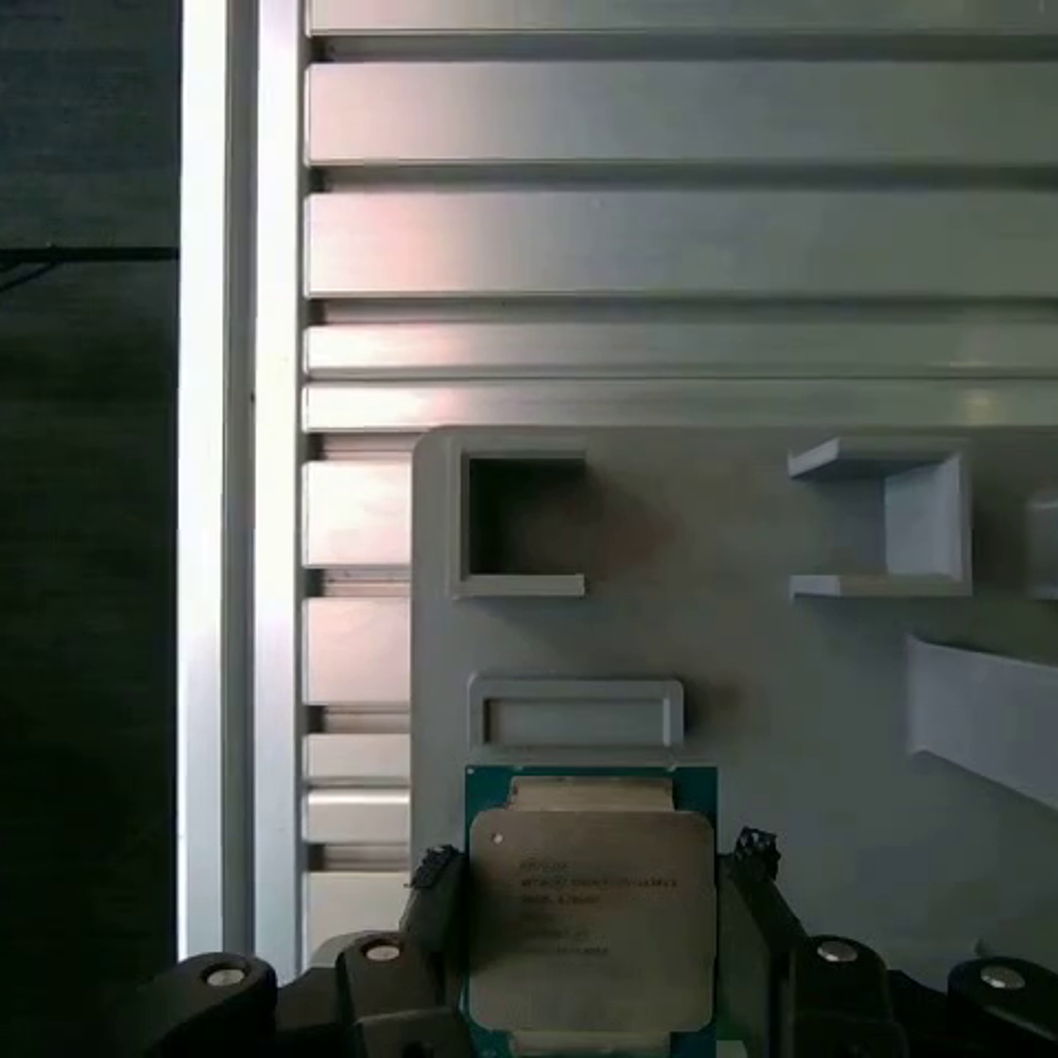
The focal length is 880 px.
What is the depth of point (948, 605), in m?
0.248
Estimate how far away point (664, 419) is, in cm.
25.6
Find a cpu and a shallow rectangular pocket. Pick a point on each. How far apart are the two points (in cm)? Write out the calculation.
Cpu: pixel (589, 913), depth ≈ 15.2 cm
Shallow rectangular pocket: pixel (574, 710), depth ≈ 23.6 cm
Offset in the image plane ≈ 2.0 cm
Depth offset = 23.6 - 15.2 = 8.4 cm
Straight-line distance = √(offset in the image plane² + depth offset²) = √(2.0² + 8.4²) = 8.6 cm
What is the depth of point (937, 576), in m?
0.213
